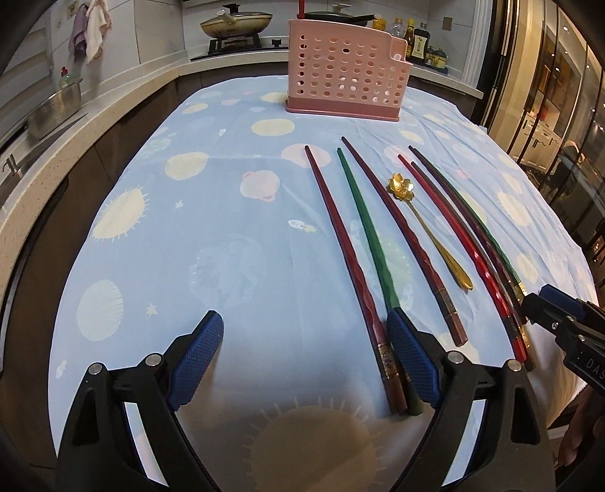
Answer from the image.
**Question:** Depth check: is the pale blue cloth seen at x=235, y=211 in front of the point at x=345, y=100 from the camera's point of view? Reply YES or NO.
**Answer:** YES.

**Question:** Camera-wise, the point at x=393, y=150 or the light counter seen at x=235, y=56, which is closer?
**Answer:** The point at x=393, y=150.

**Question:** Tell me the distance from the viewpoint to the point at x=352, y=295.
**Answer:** 13.1 centimeters.

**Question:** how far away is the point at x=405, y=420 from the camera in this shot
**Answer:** 8.5 centimeters.

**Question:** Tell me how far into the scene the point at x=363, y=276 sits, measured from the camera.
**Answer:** 13.8 centimeters.

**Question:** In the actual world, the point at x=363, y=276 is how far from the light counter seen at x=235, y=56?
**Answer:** 80.6 centimeters.

